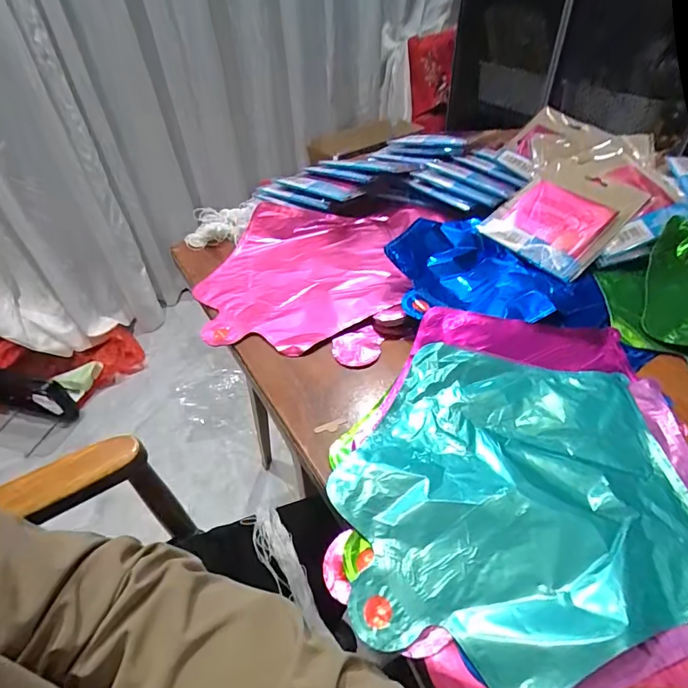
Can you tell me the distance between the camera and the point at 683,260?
0.459 meters

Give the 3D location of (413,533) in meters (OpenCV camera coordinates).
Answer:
(0.044, 0.118, 0.270)

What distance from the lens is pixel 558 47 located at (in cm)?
145.4

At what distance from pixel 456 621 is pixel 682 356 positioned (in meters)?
0.303

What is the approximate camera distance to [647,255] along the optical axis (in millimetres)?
459

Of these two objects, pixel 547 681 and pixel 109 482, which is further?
pixel 109 482

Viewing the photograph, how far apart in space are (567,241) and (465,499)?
32.5cm

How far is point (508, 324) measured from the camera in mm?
384

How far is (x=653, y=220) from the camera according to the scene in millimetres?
468

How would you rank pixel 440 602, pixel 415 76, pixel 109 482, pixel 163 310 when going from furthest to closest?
pixel 415 76
pixel 163 310
pixel 109 482
pixel 440 602

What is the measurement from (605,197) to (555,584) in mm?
434

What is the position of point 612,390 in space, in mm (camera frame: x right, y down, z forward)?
(213, 37, 345)

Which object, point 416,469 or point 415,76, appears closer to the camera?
point 416,469

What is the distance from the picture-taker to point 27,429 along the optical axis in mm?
1383

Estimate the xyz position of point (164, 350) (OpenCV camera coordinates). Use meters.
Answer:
(-0.654, 0.024, 1.581)

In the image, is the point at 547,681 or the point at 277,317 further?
the point at 277,317

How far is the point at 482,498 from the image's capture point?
286 mm

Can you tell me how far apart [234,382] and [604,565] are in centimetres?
125.8

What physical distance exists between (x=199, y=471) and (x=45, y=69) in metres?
1.137

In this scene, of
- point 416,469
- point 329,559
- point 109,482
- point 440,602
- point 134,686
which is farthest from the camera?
point 109,482

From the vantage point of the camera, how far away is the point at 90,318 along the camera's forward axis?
1538mm

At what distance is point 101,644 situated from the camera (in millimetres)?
215

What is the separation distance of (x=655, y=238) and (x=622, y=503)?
0.317 m
